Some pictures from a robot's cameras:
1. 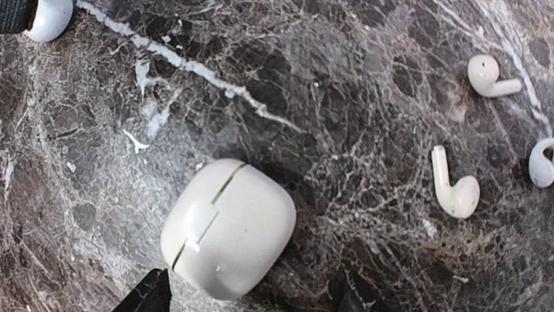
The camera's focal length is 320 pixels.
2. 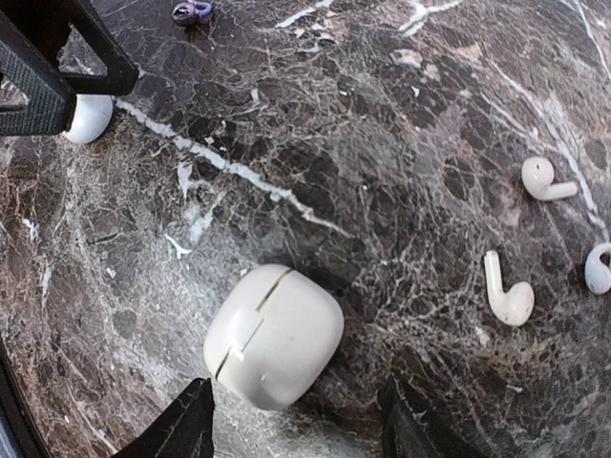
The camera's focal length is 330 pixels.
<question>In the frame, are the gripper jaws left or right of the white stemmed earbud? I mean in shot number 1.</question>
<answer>right</answer>
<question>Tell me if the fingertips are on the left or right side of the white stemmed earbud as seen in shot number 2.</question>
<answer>right</answer>
